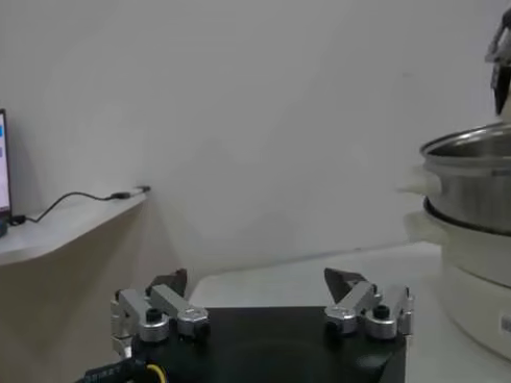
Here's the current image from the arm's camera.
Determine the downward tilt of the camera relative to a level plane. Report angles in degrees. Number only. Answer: 11
